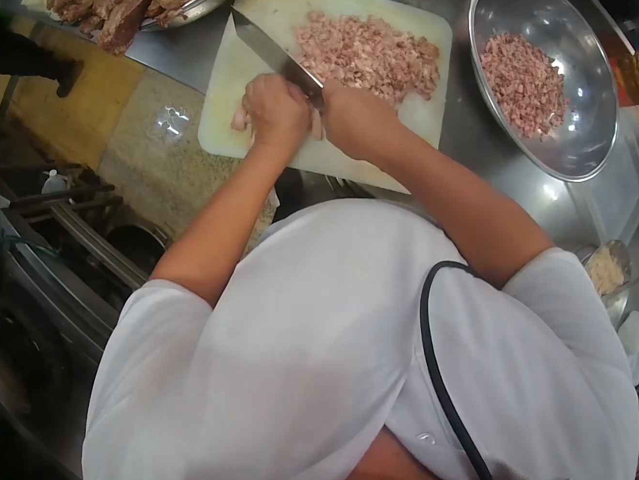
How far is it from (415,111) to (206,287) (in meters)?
0.401

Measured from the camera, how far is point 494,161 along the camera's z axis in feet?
1.647

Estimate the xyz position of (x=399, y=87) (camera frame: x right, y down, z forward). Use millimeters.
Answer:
(129, -241, 414)

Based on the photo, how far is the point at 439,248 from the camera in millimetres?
271

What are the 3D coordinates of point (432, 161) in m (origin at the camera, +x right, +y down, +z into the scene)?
(0.118, -0.081, 0.288)

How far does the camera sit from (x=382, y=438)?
4.99 inches

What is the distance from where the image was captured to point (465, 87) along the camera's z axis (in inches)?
17.11

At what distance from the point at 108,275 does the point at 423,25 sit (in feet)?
3.694

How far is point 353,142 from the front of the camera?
319 millimetres

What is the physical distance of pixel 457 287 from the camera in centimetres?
21.4

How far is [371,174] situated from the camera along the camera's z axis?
1.553ft

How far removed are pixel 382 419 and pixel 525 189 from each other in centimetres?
58.6

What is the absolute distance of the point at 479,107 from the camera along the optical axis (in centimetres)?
44.9

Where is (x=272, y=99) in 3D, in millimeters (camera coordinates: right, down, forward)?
(-61, -186, 361)

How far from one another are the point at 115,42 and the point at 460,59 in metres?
0.568

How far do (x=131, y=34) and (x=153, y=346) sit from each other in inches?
16.85

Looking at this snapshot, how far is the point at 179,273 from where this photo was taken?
296mm
